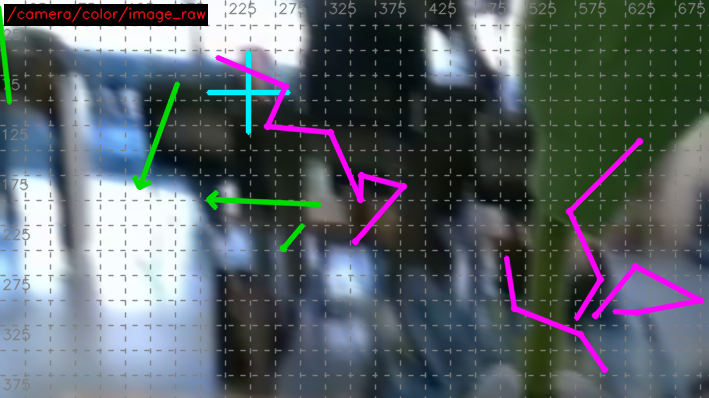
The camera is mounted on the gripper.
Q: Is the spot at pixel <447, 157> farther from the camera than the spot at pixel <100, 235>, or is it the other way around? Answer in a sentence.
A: Between the spot at pixel <100, 235> and the spot at pixel <447, 157>, the one that lies farther from the camera is the spot at pixel <100, 235>.
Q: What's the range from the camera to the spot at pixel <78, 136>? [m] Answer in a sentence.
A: The camera is separated from the spot at pixel <78, 136> by 3.8 meters.
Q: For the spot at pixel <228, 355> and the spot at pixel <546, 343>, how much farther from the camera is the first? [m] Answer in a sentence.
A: Depth-wise, the spot at pixel <228, 355> exceeds the spot at pixel <546, 343> by 2.6 meters.
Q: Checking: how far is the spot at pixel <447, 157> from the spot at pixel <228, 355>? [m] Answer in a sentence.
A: The actual distance between the spot at pixel <447, 157> and the spot at pixel <228, 355> is close to 2.5 meters.
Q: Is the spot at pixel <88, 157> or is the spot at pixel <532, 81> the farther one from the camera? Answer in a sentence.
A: In this photo, of the spot at pixel <88, 157> and the spot at pixel <532, 81>, the more distant one is the spot at pixel <88, 157>.
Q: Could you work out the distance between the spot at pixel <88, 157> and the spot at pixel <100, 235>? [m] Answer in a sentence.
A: The real-world distance between the spot at pixel <88, 157> and the spot at pixel <100, 235> is approximately 0.4 meters.
